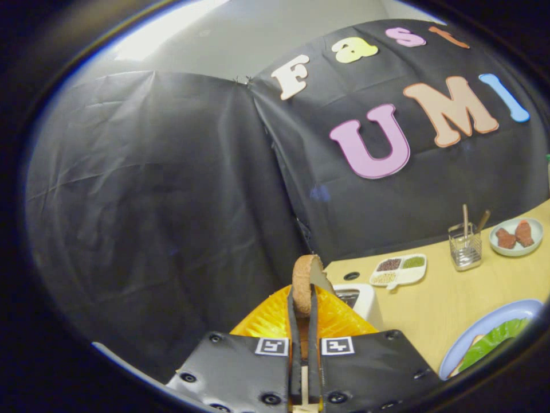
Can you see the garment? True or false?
False.
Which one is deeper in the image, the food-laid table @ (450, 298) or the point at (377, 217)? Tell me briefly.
The point at (377, 217), by depth.
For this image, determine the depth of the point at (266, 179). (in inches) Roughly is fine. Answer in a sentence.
It's roughly 35 inches from the lens.
